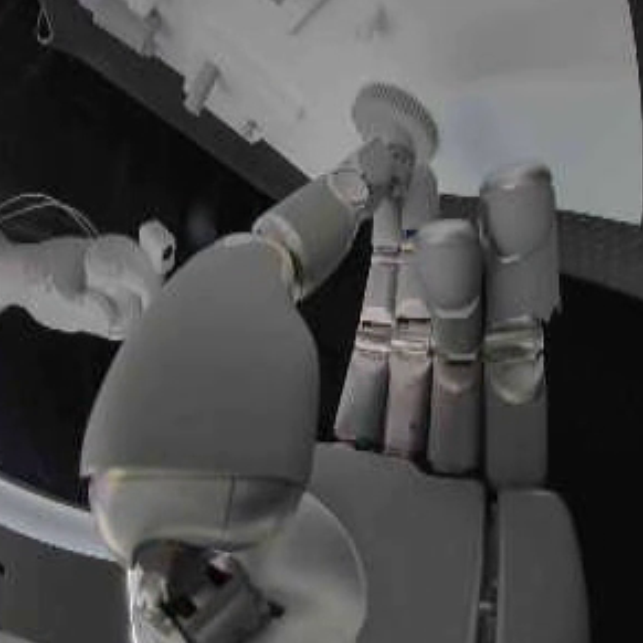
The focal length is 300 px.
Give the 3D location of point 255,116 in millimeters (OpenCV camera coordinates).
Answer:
(-69, -166, 268)

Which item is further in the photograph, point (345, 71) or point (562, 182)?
point (345, 71)

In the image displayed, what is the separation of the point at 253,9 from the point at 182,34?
11.2 centimetres

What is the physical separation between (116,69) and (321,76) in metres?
0.470

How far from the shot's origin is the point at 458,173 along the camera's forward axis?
0.194 metres

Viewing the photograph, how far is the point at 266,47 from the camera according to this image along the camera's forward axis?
0.171 m

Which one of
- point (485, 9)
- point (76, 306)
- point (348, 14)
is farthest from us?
point (76, 306)

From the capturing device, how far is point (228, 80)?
8.55 inches

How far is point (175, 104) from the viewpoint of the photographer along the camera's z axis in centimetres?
40.6

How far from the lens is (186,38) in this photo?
20.0 cm

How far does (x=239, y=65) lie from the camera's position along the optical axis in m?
0.193

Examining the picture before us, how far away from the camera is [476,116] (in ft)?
0.437

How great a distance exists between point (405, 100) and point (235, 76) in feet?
0.488

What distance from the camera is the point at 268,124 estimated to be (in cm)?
28.4

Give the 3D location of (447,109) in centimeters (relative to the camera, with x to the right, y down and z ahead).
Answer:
(7.3, -9.5, 14.2)

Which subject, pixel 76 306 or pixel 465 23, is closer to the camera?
pixel 465 23

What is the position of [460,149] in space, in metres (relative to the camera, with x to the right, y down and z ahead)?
(0.092, -0.088, 0.167)

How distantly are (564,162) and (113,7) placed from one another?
0.344 meters

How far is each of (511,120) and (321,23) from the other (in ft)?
0.367

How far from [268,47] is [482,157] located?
0.524ft

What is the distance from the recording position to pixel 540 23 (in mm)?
68

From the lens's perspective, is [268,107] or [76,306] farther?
[76,306]

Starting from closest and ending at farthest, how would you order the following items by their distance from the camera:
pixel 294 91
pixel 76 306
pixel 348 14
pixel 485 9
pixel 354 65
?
pixel 485 9, pixel 348 14, pixel 354 65, pixel 294 91, pixel 76 306
